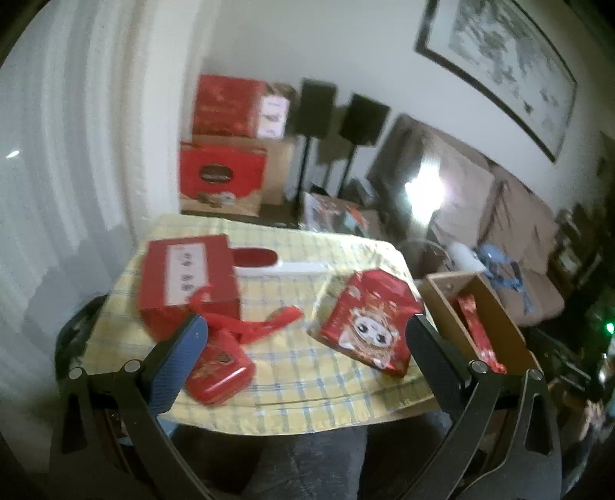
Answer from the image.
**Could you figure out which of point (228,49) and point (336,416) is farther away? Reply in plain English.**
Point (228,49), I'd say.

**Say the depth of point (347,258). (Unit: metres) Reply in plain English.**
0.498 m, roughly.

**how far away is point (257,210) from the camera in this shot
(Unit: metres) Reply in plain English.**
Its depth is about 0.834 m.

**Looking at this photo, what's the depth of point (132,104) (metres)? Reply in plain English.**
Close to 0.294 m.

**Depth order question: does point (459,141) come after point (294,431) going away from the camera? Answer yes or no.**
yes

**Next, the distance between point (347,258) and point (257,210). (Unit: metres) Reply in plain English.**
My estimate is 0.453 m.

